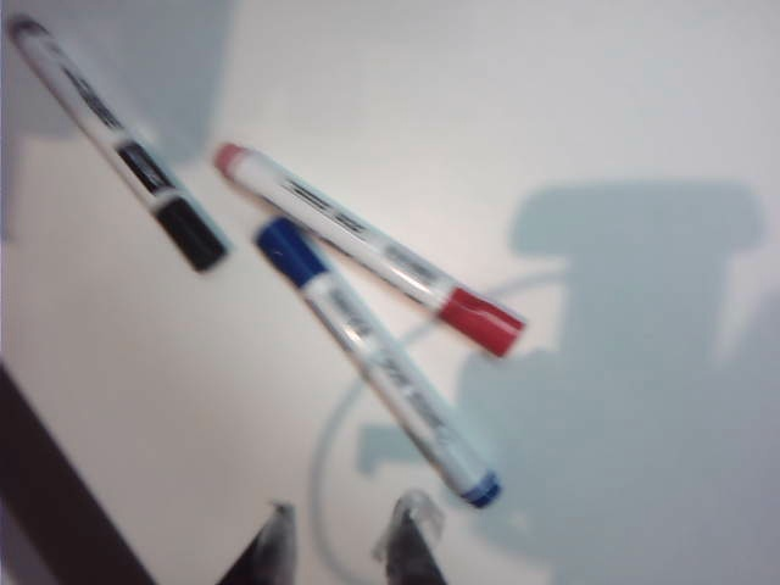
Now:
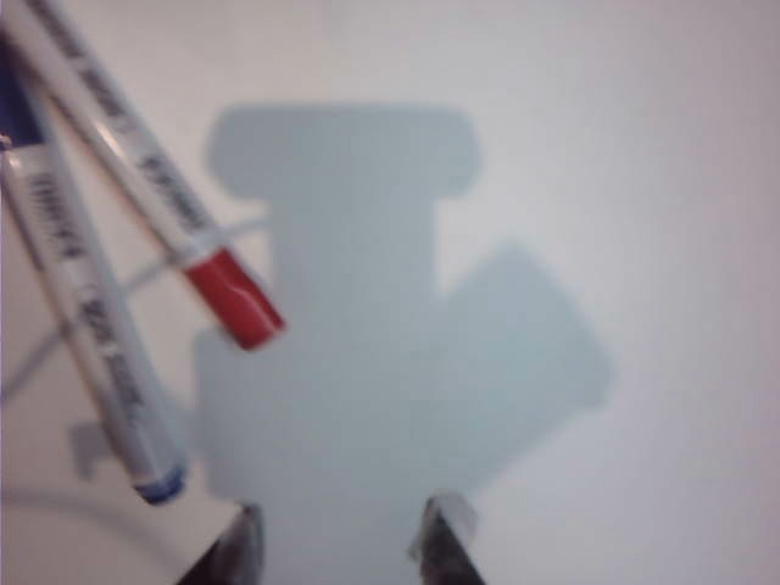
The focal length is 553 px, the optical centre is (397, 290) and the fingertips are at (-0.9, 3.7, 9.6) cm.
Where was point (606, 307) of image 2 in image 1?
out of view
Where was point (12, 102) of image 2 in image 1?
[302, 254]
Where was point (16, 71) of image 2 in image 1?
[298, 234]
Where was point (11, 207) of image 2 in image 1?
[317, 313]
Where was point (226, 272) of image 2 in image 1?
[464, 302]
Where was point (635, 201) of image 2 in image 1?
out of view
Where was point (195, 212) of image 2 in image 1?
[429, 271]
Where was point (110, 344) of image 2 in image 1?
[407, 387]
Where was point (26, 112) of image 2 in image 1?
[310, 255]
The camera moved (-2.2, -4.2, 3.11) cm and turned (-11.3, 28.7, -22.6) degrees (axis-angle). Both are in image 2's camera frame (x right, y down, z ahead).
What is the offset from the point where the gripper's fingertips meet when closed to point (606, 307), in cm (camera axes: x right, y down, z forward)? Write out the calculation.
Match in image 1: out of view, so can't triangulate
Depth ≈ 22.0 cm
Right of the camera = (x - centre x) · depth / focal length = (606 - 397) · 22.0 / 553 = 8.3 cm
Down from the camera = (y - centre y) · depth / focal length = (307 - 290) · 22.0 / 553 = 0.7 cm
Offset = (right, down, depth) - fingertips = (8.3, 0.7, 22.0) - (-0.9, 3.7, 9.6) = (9.2, -3.0, 12.4) cm
Between the fingers? no
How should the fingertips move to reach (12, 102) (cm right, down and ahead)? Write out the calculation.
Match in image 1: (302, 254)
Lens distortion: small
Corrected for the turn = (302, 254) rotated by (11.3, -28.7, 22.6) degrees = (10, 8)
Parallax in y = 8 - 102 = -94 px
Pixels from centre = 8 - 290 = -282 px
Depth = (focal length · move down - pixels from centre · move ahead) / parallax = (553 · (-4.2) - (-282) · 3.11) / (-94) = (-2322.6 - (-877.02)) / (-94) = -1445.58 / (-94) = 15.4 cm
Right of the camera = (x - centre x) · depth / focal length = (12 - 397) · 15.4 / 553 = -10.7 cm
Down from the camera = (y - centre y) · depth / focal length = (102 - 290) · 15.4 / 553 = -5.2 cm
Offset = (right, down, depth) - fingertips = (-10.7, -5.2, 15.4) - (-0.9, 3.7, 9.6) = (-9.8, -8.9, 5.8) cm
Between the fingers? no
